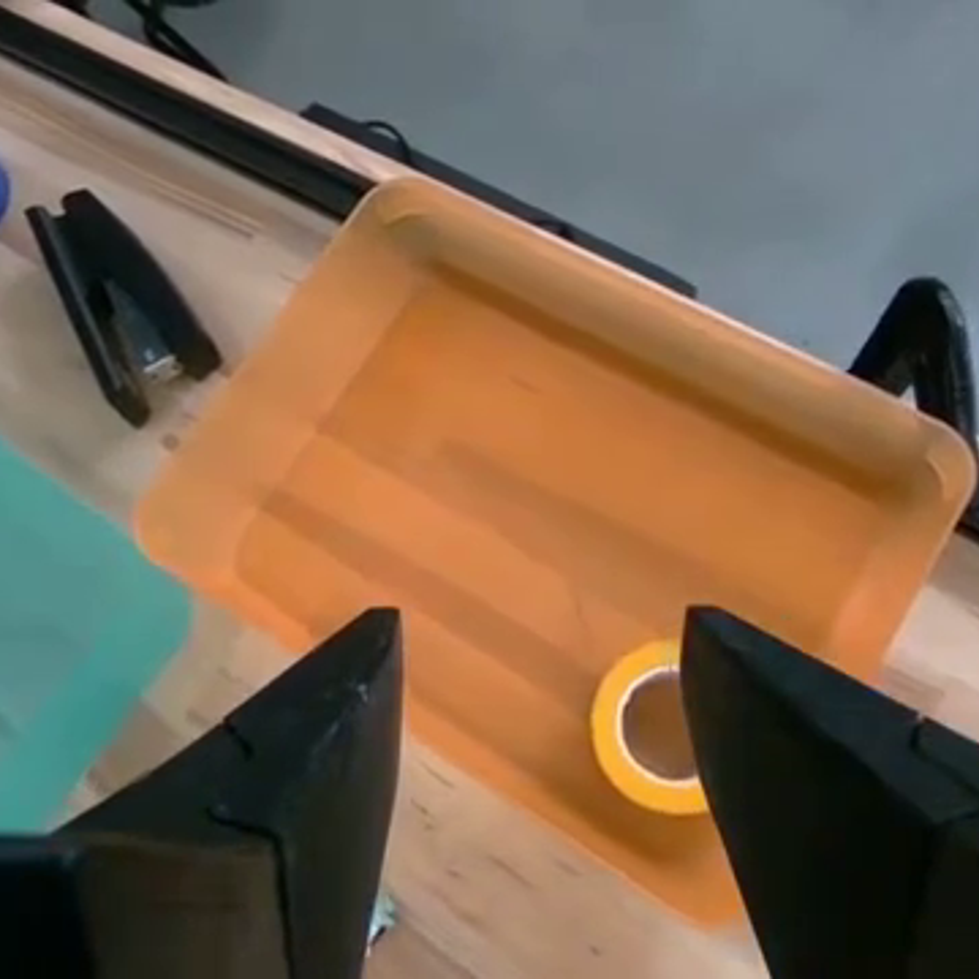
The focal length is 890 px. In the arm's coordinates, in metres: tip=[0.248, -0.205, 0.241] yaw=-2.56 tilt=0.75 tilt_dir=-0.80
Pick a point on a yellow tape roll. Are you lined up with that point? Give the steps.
Yellow tape roll: at (645, 749)
Where the gripper would land if lowered vertically: (606, 768)
Gap right in the picture ≈ 0.015 m
Gap up in the picture ≈ 0.009 m
Picture right, in the arm's axes = (cos(yaw), sin(yaw)) = (cos(-2.56), sin(-2.56)) = (-0.836, -0.549)
Picture up, in the arm's axes = (-sin(yaw), cos(yaw)) = (0.549, -0.836)
Move = gap right * picture right + gap up * picture up = 0.015 * (-0.836, -0.549) + 0.009 * (0.549, -0.836) = (-0.008, -0.016) m
Goal = tip + move = (0.248, -0.205) + (-0.008, -0.016) = (0.240, -0.221) m
Length of the move = sqrt((-0.008)^2 + (-0.016)^2) = 0.018 m
Lined up (within 0.02 m)? 0.018 < 0.02, so yes
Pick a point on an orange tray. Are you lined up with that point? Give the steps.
Orange tray: at (512, 450)
Where the gripper would land if lowered vertically: (606, 768)
Gap right in the picture ≈ -0.034 m
Gap up in the picture ≈ 0.136 m
Picture right, in the arm's axes = (cos(yaw), sin(yaw)) = (cos(-2.56), sin(-2.56)) = (-0.836, -0.549)
Picture up, in the arm's axes = (-sin(yaw), cos(yaw)) = (0.549, -0.836)
Move = gap right * picture right + gap up * picture up = -0.034 * (-0.836, -0.549) + 0.136 * (0.549, -0.836) = (0.103, -0.095) m
Goal = tip + move = (0.248, -0.205) + (0.103, -0.095) = (0.351, -0.300) m
Length of the move = sqrt(0.103^2 + (-0.095)^2) = 0.140 m
Lined up (within 0.02 m)? 0.140 >= 0.02, so no
